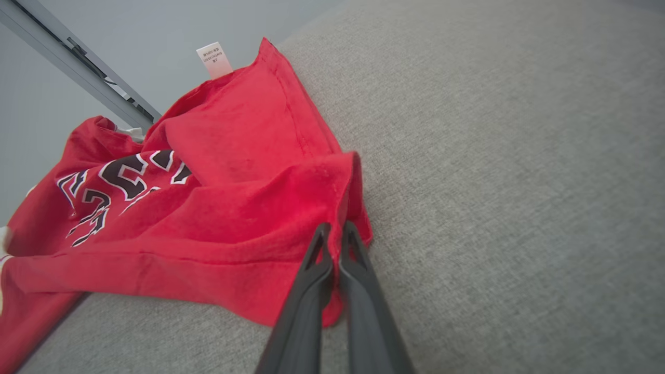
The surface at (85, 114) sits 53 centimeters from the camera.
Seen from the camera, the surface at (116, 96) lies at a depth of 53 centimeters.
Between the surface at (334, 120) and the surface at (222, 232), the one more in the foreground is the surface at (222, 232).
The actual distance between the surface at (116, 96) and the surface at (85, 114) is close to 8 centimeters.
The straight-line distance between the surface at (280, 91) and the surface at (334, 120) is 7 centimeters.
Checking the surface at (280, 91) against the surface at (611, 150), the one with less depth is the surface at (611, 150).
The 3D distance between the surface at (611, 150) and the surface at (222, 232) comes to 17 centimeters.
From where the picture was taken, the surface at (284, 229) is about 11 centimeters away.
